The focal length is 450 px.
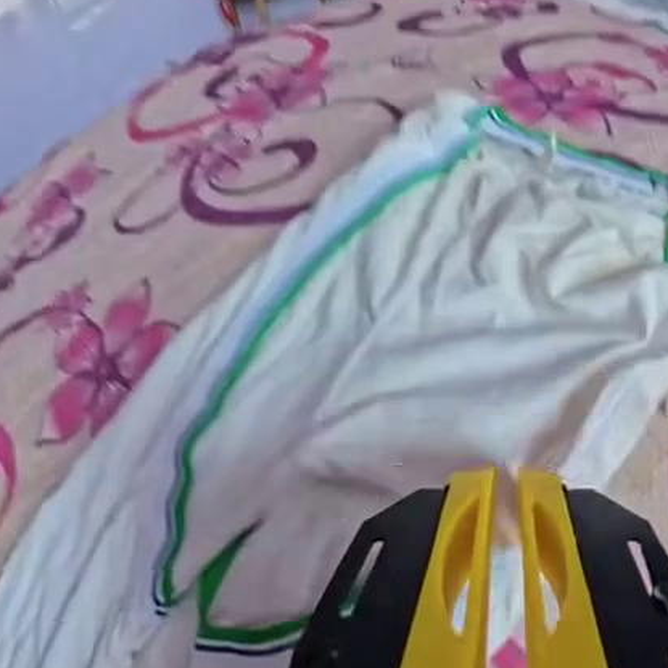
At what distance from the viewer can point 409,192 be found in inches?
11.68

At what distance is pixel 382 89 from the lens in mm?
432

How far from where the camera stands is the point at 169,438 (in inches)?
9.96

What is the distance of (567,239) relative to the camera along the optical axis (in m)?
0.24

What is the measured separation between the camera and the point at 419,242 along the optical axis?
0.27 m

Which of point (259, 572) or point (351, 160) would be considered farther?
point (351, 160)

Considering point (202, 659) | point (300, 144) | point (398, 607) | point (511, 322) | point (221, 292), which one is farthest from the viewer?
point (300, 144)

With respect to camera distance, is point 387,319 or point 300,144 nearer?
point 387,319

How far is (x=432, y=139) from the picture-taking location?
0.32m

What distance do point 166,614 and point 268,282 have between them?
0.19 metres

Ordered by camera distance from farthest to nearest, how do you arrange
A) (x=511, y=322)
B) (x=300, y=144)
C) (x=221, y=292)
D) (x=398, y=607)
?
(x=300, y=144), (x=221, y=292), (x=511, y=322), (x=398, y=607)

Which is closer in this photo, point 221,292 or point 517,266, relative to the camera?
point 517,266

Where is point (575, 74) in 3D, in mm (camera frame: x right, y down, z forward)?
(201, -270, 384)

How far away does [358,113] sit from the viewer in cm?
41.3

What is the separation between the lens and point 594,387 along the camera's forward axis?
18.7cm

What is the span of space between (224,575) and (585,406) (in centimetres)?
18.4

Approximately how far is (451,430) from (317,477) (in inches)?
2.58

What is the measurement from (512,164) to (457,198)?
59mm

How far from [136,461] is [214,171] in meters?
0.27

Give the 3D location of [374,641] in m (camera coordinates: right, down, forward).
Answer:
(0.004, 0.050, 0.065)

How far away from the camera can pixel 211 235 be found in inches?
14.26

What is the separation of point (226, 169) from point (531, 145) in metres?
0.26

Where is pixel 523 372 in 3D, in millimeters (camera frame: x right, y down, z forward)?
(89, 16, 206)
